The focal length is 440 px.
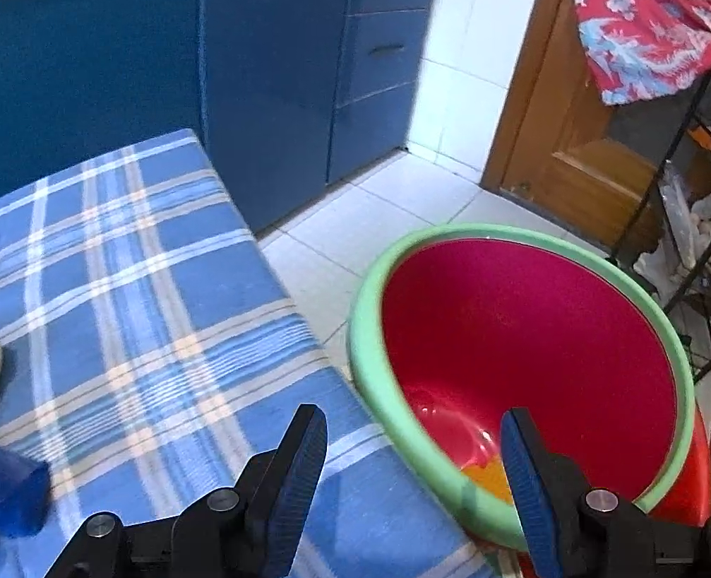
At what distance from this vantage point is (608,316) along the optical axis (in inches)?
12.65

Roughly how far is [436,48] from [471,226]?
3.534 ft

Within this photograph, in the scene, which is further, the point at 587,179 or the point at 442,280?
the point at 587,179

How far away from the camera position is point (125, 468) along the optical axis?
0.533 ft

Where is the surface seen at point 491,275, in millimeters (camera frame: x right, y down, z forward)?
(114, -12, 354)

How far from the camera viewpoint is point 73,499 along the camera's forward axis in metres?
0.148

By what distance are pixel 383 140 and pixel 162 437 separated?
125.2 centimetres

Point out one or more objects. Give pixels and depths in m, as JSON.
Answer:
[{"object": "blue plaid table", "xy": [145, 278], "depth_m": 0.237}]

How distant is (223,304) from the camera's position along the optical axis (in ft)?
0.754

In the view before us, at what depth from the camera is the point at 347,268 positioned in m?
1.046

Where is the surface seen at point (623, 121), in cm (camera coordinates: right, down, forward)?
(69.3, -45.7, 93.8)

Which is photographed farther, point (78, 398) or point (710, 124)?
point (710, 124)

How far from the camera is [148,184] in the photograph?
1.003ft

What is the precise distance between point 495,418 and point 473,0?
3.658 feet

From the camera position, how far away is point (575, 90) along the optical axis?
0.976m

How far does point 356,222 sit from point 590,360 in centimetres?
88.0

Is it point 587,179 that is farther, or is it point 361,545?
point 587,179

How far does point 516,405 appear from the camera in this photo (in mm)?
431
